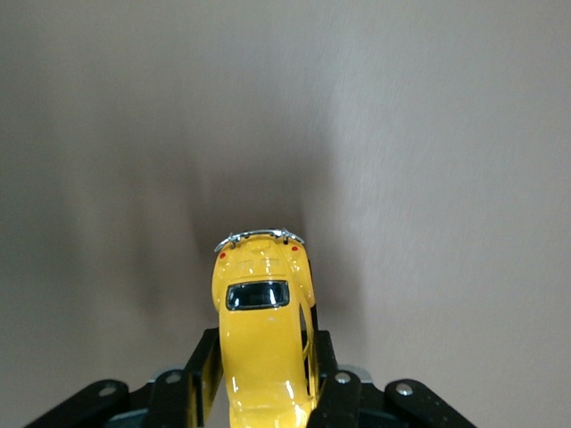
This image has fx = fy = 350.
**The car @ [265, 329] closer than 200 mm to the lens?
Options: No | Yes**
Yes

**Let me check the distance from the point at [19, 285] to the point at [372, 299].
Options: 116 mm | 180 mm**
180 mm

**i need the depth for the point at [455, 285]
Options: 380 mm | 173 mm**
173 mm

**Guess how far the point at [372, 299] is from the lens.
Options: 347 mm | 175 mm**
175 mm

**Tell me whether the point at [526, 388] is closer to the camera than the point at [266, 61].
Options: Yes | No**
No

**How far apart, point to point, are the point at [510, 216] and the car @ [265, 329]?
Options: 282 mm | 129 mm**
129 mm

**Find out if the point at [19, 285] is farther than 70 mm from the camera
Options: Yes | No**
Yes

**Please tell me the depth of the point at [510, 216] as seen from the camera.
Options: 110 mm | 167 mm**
167 mm

